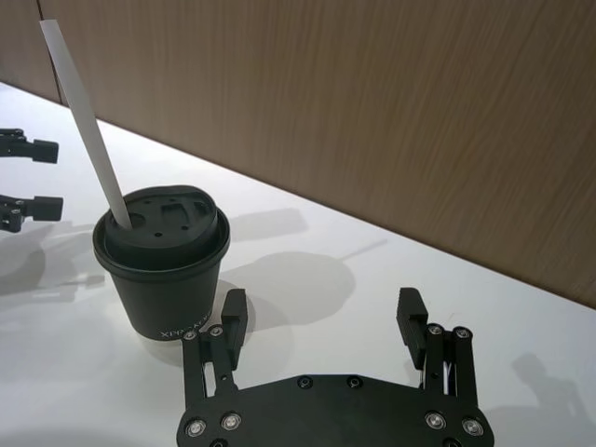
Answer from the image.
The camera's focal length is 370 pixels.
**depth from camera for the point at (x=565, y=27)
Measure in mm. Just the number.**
296

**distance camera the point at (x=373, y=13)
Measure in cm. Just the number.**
35.0

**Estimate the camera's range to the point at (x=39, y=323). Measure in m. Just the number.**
0.284

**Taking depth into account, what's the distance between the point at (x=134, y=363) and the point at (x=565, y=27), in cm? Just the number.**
43.0

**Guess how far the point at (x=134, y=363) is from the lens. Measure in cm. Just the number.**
26.9

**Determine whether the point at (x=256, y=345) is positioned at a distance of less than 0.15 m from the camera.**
No

